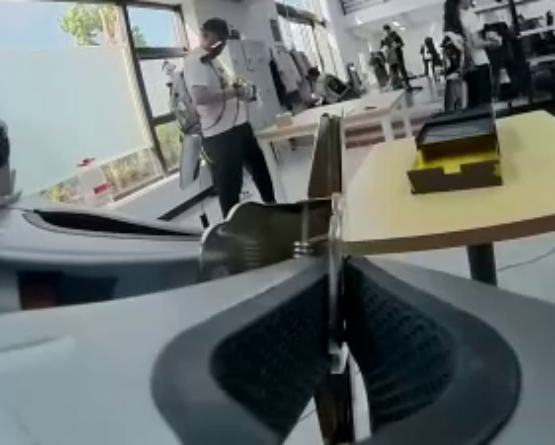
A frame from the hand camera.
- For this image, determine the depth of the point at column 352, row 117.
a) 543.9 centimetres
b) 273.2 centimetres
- b
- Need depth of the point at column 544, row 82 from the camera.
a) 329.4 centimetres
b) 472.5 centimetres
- a
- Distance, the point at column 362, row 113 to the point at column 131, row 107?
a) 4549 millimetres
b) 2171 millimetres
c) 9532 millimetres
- a
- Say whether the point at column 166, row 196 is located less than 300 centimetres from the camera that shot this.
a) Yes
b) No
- b
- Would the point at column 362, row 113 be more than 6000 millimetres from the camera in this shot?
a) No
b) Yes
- a
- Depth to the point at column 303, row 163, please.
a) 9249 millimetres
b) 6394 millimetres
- b
